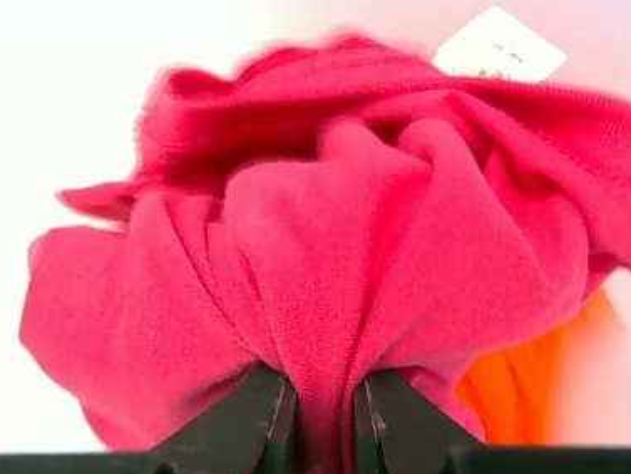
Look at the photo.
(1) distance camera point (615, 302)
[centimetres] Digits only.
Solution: 58.9
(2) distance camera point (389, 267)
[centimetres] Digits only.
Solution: 10.9
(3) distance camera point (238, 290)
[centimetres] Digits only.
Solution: 11.2
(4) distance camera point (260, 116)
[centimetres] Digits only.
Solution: 14.0
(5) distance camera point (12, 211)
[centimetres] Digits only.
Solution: 50.4
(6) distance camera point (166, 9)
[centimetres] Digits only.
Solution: 48.4
